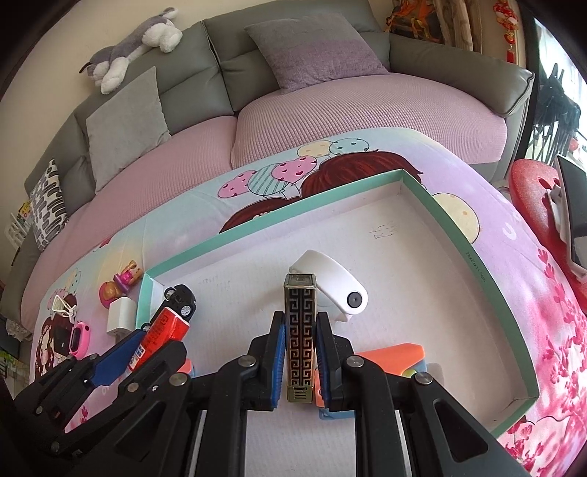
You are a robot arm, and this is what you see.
Prompt: what is distance of pixel 180,294 to the camera
Answer in centimeters.
Response: 18.3 cm.

Prompt: Along the viewing direction, how far away is pixel 122,293 in centimeters?
Response: 23.4 cm.

Prompt: Looking from the camera, how much further away is pixel 255,164 than pixel 207,213 in centimeters?
Response: 4.9 cm.

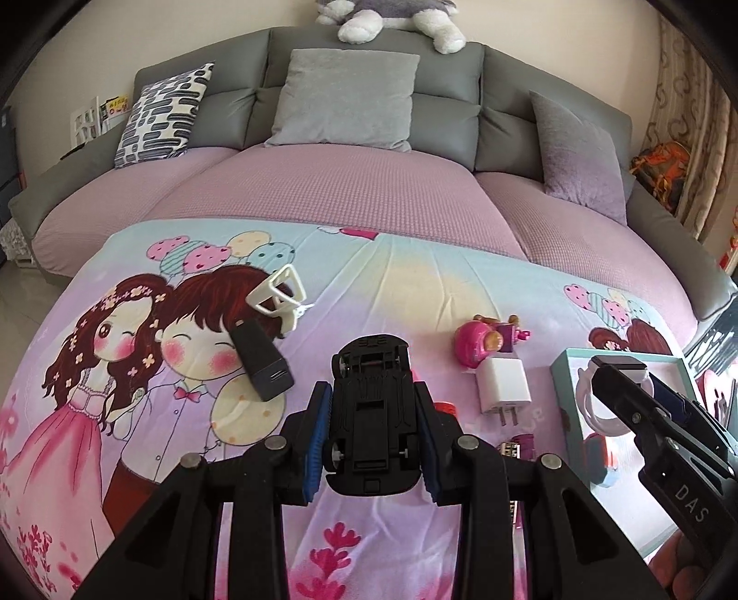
Prompt: what is distance of pixel 389,255 to the camera
Answer in centimeters.
Response: 33.8 cm.

Prompt: Along the viewing direction, how far away is pixel 421,341 in centimeters?
Response: 25.8 cm.

Prompt: Looking from the camera, how much further away is pixel 304,151 than pixel 136,401 in centimeters?
Response: 42.8 cm.

